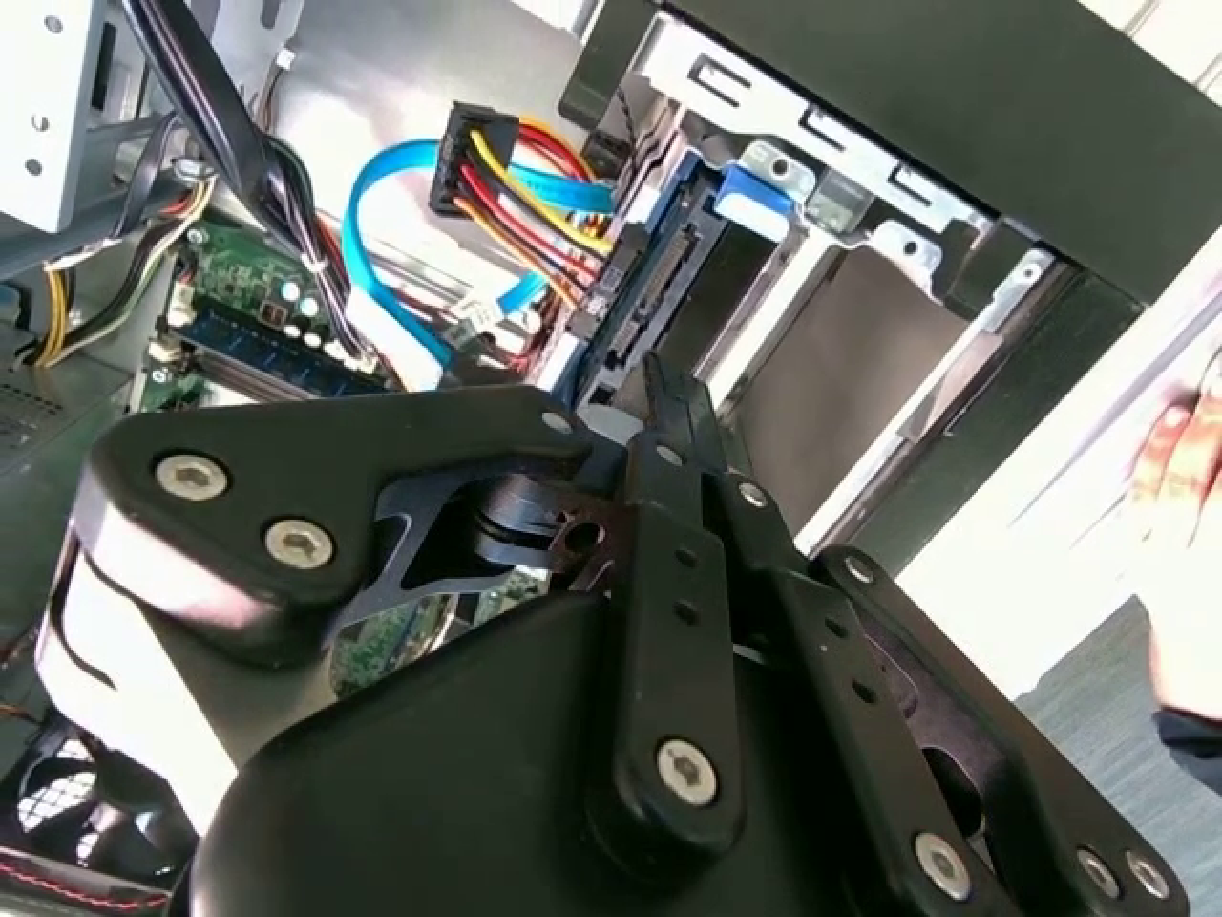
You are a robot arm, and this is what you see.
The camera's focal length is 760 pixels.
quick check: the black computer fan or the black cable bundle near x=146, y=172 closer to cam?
The black cable bundle.
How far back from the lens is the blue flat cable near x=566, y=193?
Approx. 20.9 cm.
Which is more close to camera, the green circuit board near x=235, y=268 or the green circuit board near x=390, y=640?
The green circuit board near x=235, y=268.
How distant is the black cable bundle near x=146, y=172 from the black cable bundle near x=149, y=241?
Approx. 8.3 cm.
